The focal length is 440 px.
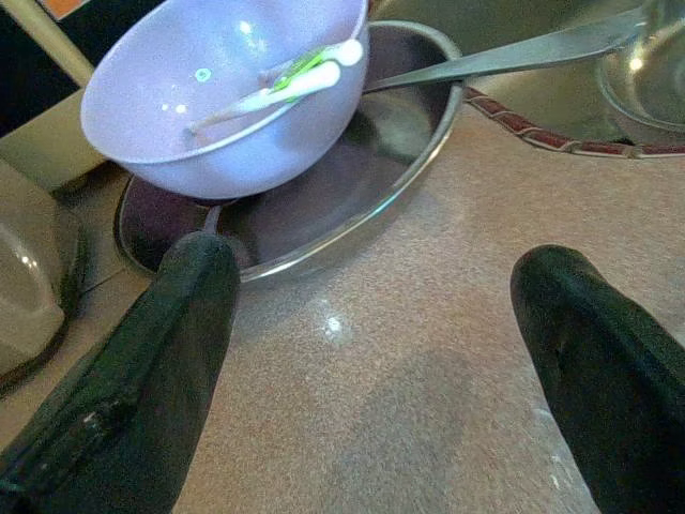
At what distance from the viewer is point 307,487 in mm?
137

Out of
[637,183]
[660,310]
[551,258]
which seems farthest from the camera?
[637,183]

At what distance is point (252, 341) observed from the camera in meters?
0.180

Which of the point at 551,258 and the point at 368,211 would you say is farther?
the point at 368,211

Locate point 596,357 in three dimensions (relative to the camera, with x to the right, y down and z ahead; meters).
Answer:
(0.041, 0.016, 0.069)

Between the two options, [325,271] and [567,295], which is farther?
[325,271]

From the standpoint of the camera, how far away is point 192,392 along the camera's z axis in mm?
73

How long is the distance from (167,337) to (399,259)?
124mm

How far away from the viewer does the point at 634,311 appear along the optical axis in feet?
0.231

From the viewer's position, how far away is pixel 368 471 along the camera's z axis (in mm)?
133

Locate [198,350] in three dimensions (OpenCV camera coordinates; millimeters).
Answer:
(-26, 16, 76)

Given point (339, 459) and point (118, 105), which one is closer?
point (339, 459)

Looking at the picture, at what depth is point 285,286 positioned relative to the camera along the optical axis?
0.191m

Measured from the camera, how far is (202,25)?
0.231m

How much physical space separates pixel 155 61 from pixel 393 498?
0.762 feet

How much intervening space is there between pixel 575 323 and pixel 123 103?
22.4cm

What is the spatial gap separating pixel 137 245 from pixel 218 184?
68 millimetres

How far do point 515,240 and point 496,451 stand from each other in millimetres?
76

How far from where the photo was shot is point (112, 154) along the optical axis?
0.568 feet

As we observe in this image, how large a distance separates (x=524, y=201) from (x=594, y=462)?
0.393 feet

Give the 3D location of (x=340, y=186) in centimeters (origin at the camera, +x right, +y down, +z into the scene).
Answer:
(-0.2, -3.5, 20.9)

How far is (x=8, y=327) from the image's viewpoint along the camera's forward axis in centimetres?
18.8

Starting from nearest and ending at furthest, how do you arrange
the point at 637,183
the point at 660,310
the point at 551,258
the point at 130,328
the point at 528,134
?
the point at 130,328, the point at 551,258, the point at 660,310, the point at 637,183, the point at 528,134
